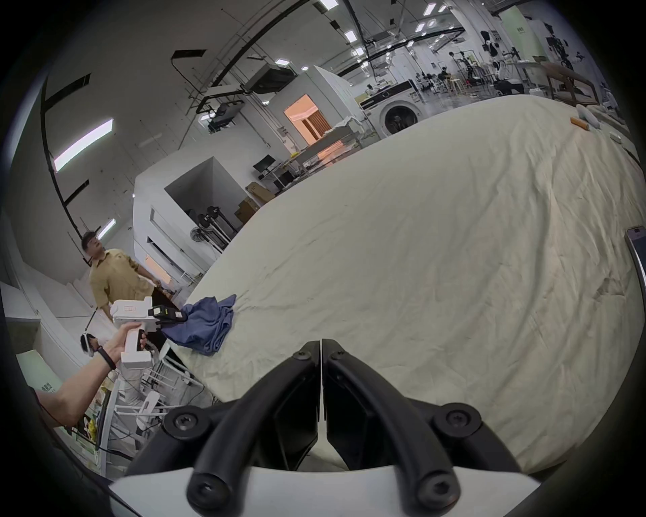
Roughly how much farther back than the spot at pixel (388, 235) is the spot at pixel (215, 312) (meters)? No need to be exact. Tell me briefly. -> Roughly 0.16 meters farther from the camera.
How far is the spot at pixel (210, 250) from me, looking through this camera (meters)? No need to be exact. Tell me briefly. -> Roughly 4.20 meters.
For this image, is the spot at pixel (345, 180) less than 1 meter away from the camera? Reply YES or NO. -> YES
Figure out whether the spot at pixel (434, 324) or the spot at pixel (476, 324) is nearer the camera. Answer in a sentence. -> It's the spot at pixel (476, 324).
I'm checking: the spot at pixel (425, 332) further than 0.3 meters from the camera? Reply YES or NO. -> NO
